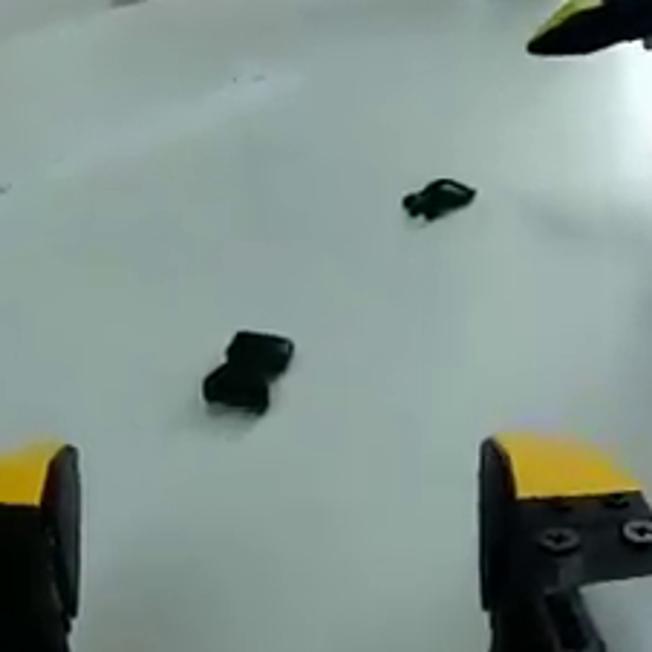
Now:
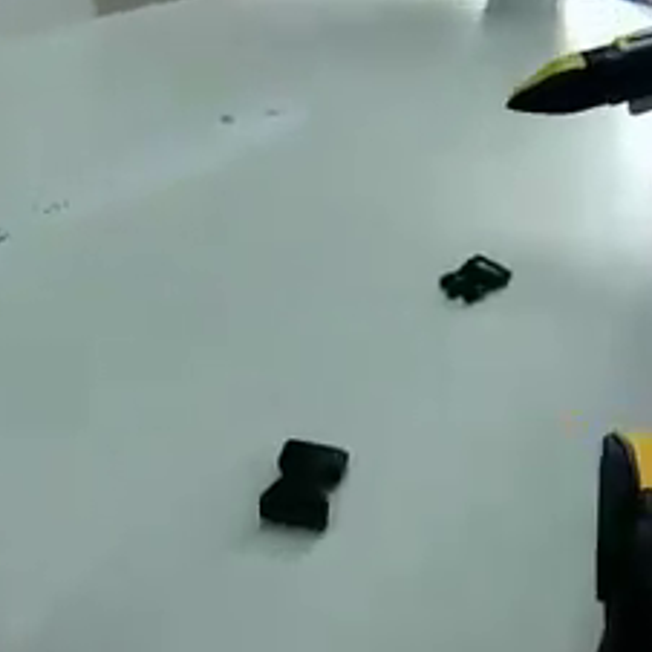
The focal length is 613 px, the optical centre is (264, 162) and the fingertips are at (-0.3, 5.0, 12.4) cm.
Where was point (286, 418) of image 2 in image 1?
[242, 320]
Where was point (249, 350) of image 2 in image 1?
[216, 266]
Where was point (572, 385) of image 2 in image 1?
[536, 294]
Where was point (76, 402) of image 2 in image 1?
[54, 317]
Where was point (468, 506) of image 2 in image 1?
[414, 397]
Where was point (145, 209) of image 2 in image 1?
[138, 161]
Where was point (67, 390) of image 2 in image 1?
[48, 309]
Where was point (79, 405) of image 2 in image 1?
[56, 319]
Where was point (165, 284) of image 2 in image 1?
[148, 219]
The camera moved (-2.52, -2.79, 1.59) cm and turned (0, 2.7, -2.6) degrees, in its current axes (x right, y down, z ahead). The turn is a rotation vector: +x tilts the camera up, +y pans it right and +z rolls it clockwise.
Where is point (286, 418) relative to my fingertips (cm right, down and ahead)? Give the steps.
In image 1: (242, 320)
Lens distortion: too large to triangulate
Depth ≈ 18.2 cm
Right of the camera ≈ 0.7 cm
Down from the camera ≈ 8.1 cm
From the fingertips = (right, down, depth) − fingertips = (0.7, 8.1, 18.2) − (-0.3, 5.0, 12.4) = (1.0, 3.1, 5.8) cm
Would the fingertips close on that exact spot? no
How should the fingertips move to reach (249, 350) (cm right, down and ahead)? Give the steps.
In image 1: (216, 266)
Lens distortion: small
Corrected for the turn = (216, 266) rotated by (0, -2.7, 2.6) degrees = (182, 264)
Parallax in y = 264 − 350 = -86 px
Pixels from centre = 264 − 162 = 102 px
Depth = (focal length × move down − pixels from centre × move ahead) ÷ parallax = (613 × (-2.79) − 102 × 1.59) ÷ (-86) = (-1710.27 − 162.18) ÷ (-86) = -1872.45 ÷ (-86) = 21.8 cm
Right of the camera ≈ -0.5 cm
Down from the camera ≈ 6.9 cm
From the fingertips = (right, down, depth) − fingertips = (-0.5, 6.9, 21.8) − (-0.3, 5.0, 12.4) = (-0.2, 1.9, 9.4) cm
Would the fingertips close on that exact spot? no
